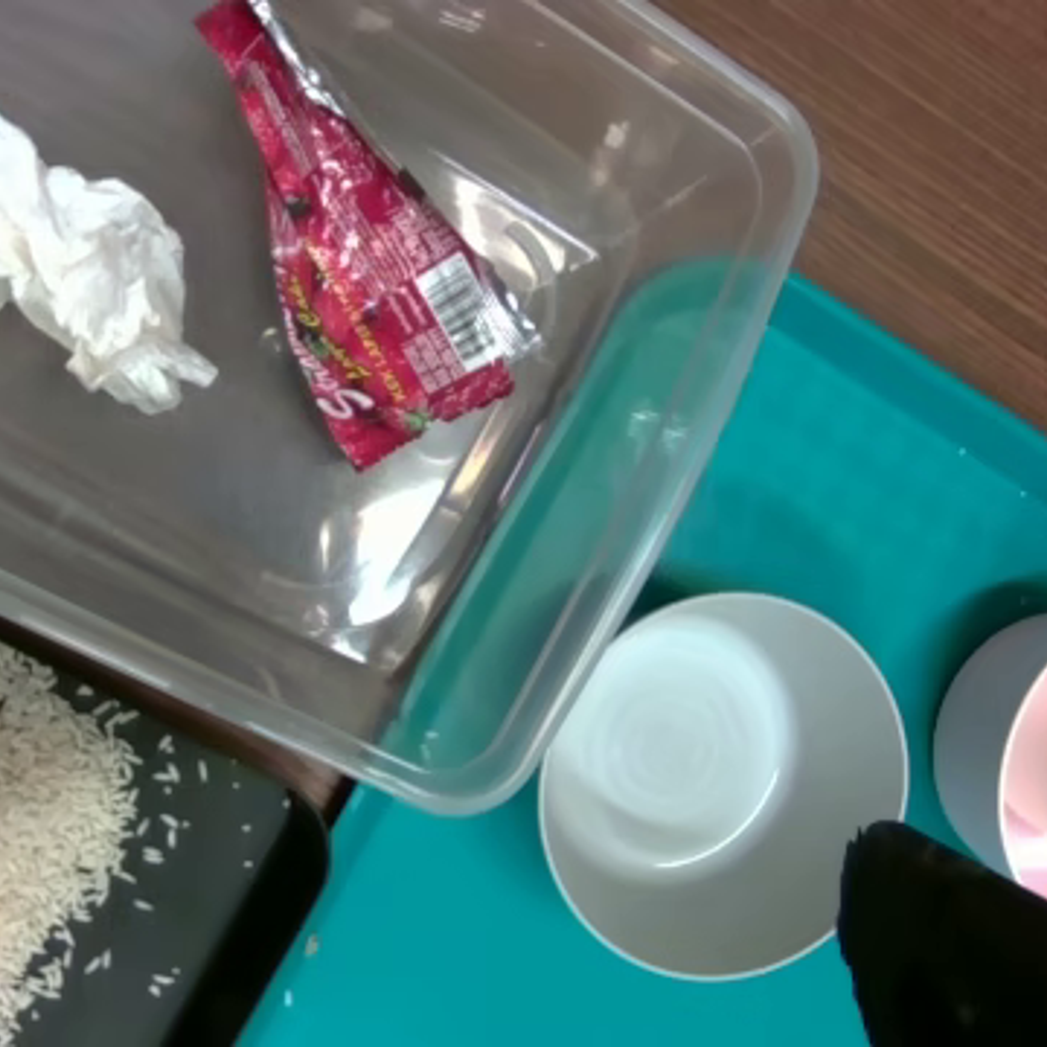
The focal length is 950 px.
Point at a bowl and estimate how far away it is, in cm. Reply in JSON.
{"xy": [725, 766], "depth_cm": 33.2}
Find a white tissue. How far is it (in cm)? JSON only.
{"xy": [1, 228], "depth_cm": 23.9}
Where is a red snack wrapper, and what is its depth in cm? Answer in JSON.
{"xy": [402, 321], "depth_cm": 28.4}
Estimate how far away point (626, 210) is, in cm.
31.0
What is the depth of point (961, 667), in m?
0.34
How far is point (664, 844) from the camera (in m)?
0.33
